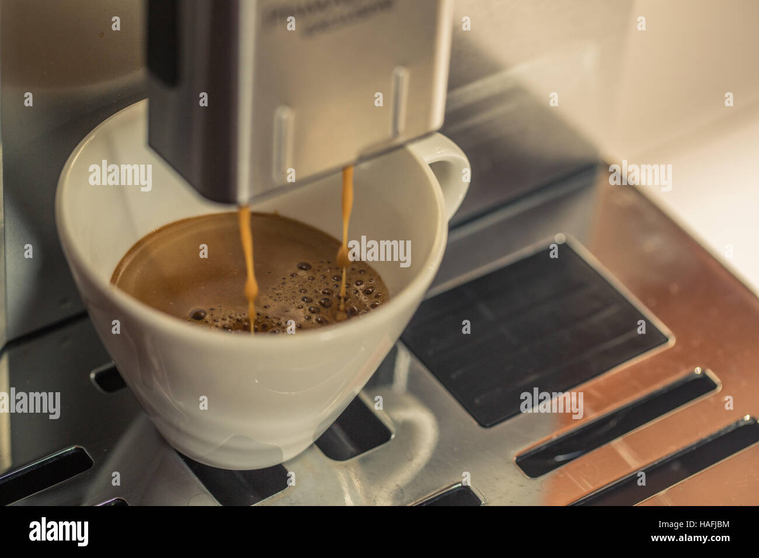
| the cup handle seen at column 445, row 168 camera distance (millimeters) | 407 |
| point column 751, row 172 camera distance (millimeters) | 550 |
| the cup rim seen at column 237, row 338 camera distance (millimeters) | 344 |
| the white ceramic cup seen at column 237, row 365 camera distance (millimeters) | 349 |
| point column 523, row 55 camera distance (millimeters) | 466 |
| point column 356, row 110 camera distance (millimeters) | 323 |
